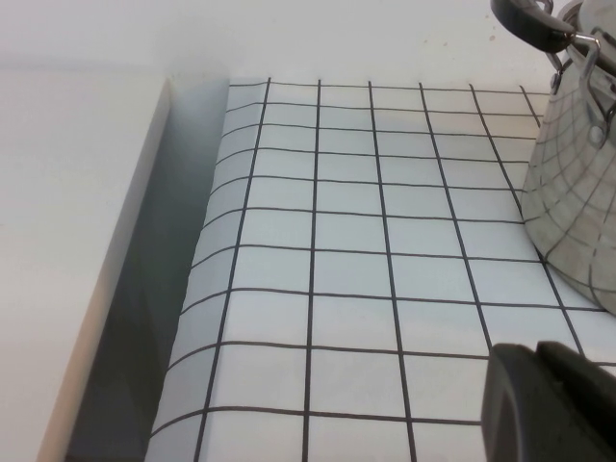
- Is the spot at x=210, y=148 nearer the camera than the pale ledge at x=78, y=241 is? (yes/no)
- no
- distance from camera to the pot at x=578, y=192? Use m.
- The depth is 0.350m.
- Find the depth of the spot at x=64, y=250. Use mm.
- Roughly 392mm.
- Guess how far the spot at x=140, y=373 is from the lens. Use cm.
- I'd say 79.8cm.
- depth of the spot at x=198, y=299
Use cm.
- Approximately 38.0cm.
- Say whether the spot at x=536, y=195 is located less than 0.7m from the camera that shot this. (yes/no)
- yes
